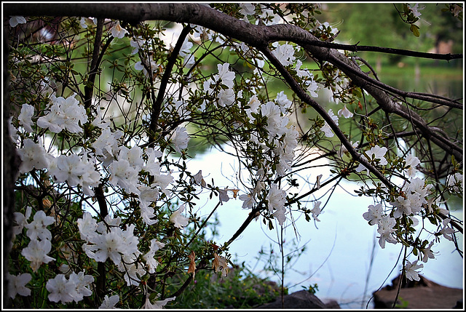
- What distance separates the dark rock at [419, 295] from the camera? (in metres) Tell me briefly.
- In camera coordinates, the dark rock at [419, 295] has a depth of 3.885 metres.
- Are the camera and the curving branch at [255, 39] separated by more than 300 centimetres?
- no
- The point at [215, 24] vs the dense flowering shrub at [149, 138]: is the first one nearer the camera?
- yes
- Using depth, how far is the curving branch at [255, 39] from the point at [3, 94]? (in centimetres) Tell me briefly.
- The straight-line distance between the curving branch at [255, 39] and the point at [3, 94] is 70.6 centimetres.
